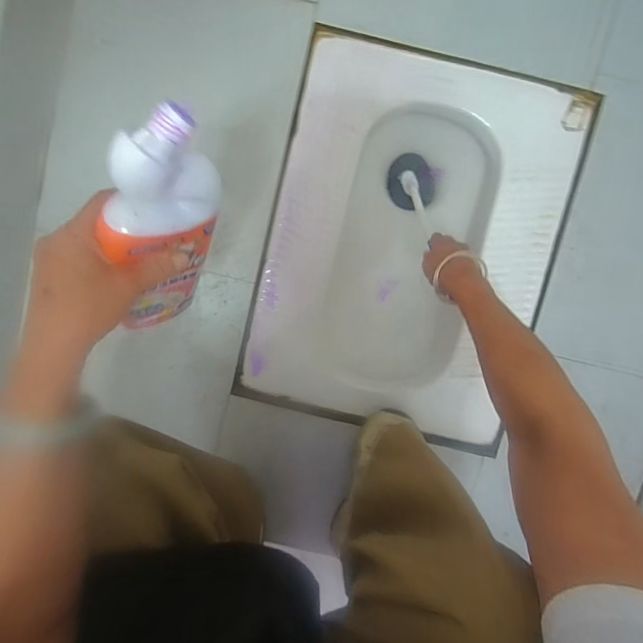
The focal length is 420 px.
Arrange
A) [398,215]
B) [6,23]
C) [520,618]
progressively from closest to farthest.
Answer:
[520,618]
[6,23]
[398,215]

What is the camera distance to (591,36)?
0.565 m

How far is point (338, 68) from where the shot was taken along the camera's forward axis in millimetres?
608

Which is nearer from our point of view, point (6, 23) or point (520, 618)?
point (520, 618)

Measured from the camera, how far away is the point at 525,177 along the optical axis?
61.6 cm

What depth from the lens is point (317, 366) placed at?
2.280ft

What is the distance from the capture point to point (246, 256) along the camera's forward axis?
2.158ft

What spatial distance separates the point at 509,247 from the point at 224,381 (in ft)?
1.637

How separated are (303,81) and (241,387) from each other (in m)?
0.485

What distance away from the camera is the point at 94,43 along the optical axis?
60.9 cm

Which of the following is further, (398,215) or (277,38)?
(398,215)

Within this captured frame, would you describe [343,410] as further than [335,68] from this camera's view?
Yes

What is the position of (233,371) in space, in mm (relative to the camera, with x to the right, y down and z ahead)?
(-143, 80, 689)

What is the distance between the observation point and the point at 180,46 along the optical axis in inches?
24.64

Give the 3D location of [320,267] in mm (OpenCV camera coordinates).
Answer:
(-2, -87, 668)

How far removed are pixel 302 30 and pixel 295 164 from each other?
19.0 cm

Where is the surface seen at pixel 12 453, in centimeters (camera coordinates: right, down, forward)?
(-19.8, 8.3, 27.8)

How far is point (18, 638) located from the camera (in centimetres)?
27.3

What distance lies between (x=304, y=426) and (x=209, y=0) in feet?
2.201

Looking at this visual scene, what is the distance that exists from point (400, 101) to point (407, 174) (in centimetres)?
19.9

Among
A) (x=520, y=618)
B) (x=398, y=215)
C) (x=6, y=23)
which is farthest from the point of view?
(x=398, y=215)

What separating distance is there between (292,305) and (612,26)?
617 millimetres

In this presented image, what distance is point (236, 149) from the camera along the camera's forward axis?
64.4 cm
